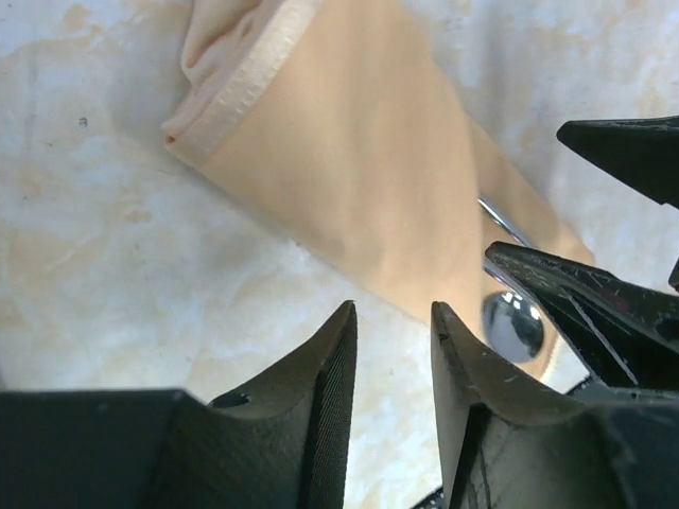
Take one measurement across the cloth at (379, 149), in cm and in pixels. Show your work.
Actual span ≈ 8.0 cm
Edges: (309, 248), (439, 68)
Apparent span = √((439 - 309)² + (248 - 68)²) = 222 px
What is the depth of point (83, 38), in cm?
11.8
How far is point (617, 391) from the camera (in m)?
0.187
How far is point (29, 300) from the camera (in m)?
0.129
